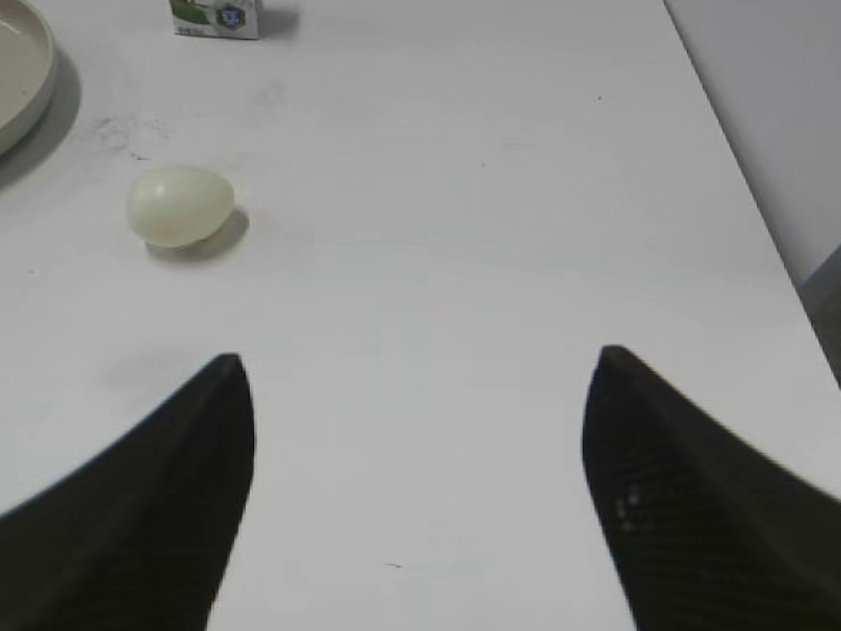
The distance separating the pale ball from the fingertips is 303 mm.
